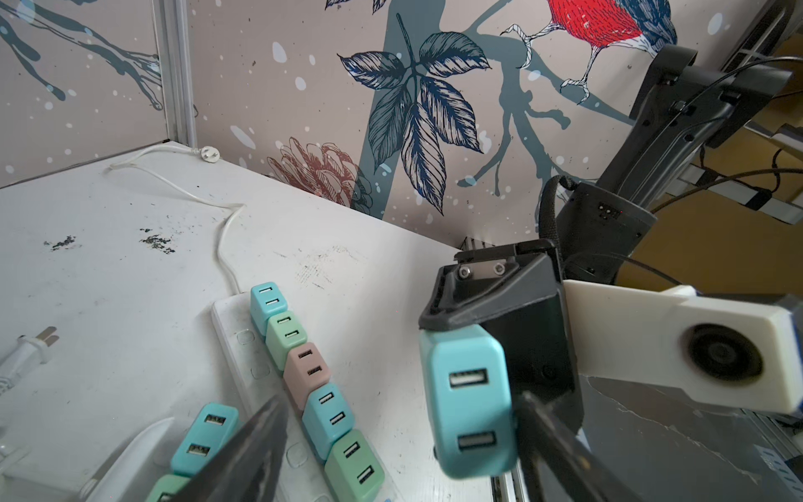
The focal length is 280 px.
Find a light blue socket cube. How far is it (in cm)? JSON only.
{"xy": [327, 426], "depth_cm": 21.7}
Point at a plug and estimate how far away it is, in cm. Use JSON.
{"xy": [355, 473], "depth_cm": 19.9}
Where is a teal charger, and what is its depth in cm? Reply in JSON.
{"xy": [216, 422], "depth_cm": 20.0}
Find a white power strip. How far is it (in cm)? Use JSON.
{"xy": [302, 482], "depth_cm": 22.3}
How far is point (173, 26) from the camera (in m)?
0.558
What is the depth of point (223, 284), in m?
0.381
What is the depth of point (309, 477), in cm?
22.6
